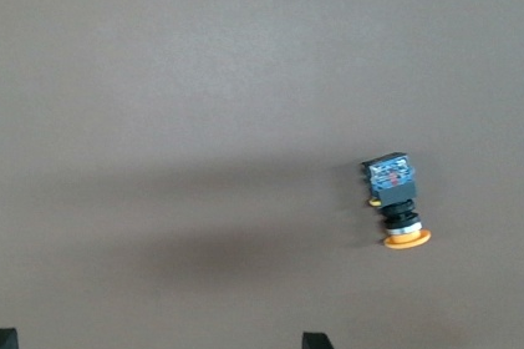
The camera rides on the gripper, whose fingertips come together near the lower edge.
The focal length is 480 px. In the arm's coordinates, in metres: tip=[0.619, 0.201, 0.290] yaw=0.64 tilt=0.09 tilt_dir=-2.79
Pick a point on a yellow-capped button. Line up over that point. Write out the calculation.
Yellow-capped button: at (396, 197)
Going straight down, the gripper lands at: (208, 203)
Offset right in the image ≈ 0.165 m
Offset up in the image ≈ 0.008 m
Image right, in the arm's axes = (cos(yaw), sin(yaw)) = (cos(0.64), sin(0.64)) = (0.802, 0.597)
Image up, in the arm's axes = (-sin(yaw), cos(yaw)) = (-0.597, 0.802)
Move = offset right × image right + offset up × image up = 0.165 × (0.802, 0.597) + 0.008 × (-0.597, 0.802) = (0.128, 0.105) m
New position = tip + move = (0.619, 0.201) + (0.128, 0.105) = (0.747, 0.306) m
Length of the move = √(0.128² + 0.105²) = 0.166 m
Lined up to begin with (within 0.02 m)? 0.166 ≥ 0.02, so no
